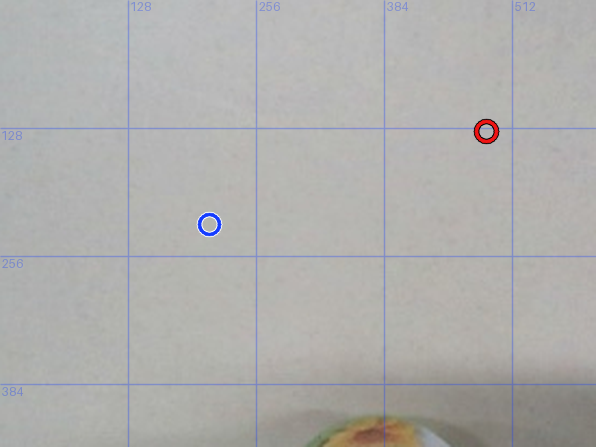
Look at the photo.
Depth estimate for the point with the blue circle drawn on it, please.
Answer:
233 millimetres
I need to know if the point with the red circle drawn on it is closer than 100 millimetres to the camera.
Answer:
no
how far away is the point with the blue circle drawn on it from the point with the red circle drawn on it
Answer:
79 millimetres
